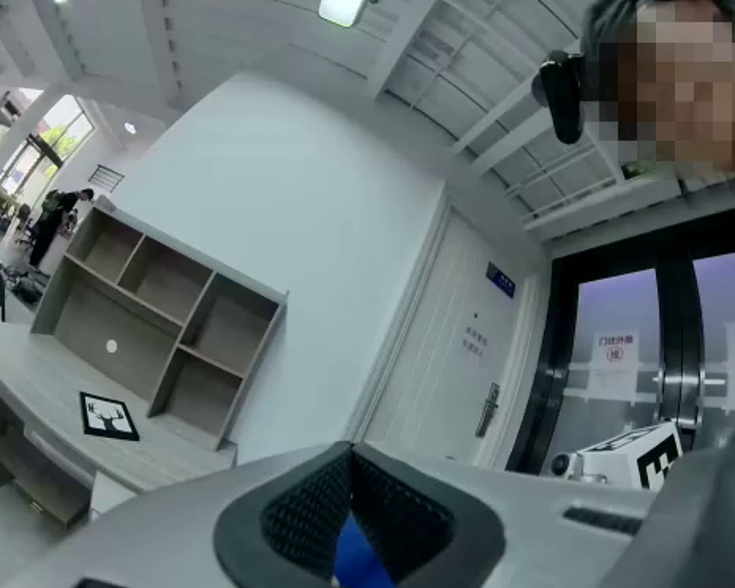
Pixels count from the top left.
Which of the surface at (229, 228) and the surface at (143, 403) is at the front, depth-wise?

the surface at (143, 403)

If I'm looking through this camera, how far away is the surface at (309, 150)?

117 centimeters

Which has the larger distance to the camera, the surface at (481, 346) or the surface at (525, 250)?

the surface at (525, 250)

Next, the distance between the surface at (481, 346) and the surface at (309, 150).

147 centimeters

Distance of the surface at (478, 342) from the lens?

136 centimeters

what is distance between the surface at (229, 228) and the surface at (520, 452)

213 centimeters

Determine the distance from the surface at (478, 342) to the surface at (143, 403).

168 centimeters

